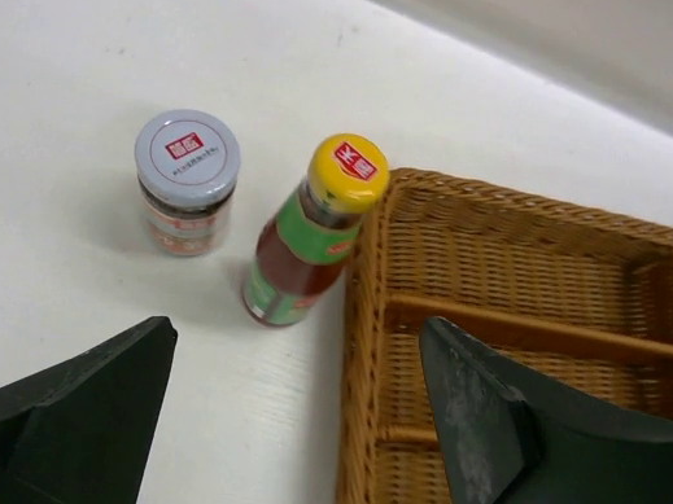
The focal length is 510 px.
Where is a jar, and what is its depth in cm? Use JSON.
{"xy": [186, 148], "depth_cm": 29.9}
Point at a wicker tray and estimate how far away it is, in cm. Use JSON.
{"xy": [612, 303], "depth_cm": 44.6}
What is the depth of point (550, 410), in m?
0.077
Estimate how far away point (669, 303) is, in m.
0.413
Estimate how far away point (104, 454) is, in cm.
10.3
